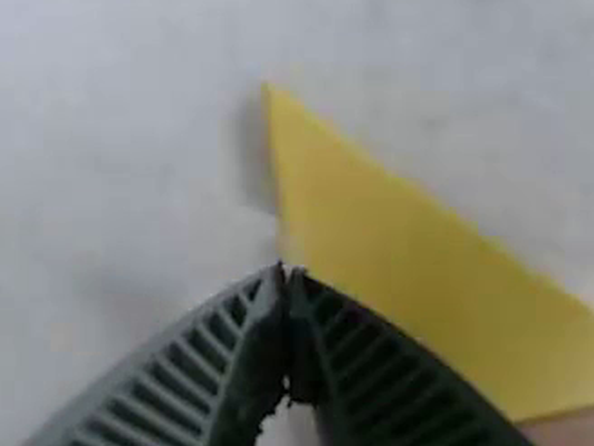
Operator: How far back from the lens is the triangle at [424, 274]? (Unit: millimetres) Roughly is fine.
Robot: 144
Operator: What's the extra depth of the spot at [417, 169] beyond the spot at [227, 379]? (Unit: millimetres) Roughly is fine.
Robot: 41
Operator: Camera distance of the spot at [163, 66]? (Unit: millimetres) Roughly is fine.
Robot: 140
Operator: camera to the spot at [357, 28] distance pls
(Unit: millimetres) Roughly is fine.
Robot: 141
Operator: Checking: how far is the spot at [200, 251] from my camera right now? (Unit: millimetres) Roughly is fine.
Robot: 144
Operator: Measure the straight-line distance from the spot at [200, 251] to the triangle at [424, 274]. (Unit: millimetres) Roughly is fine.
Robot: 39
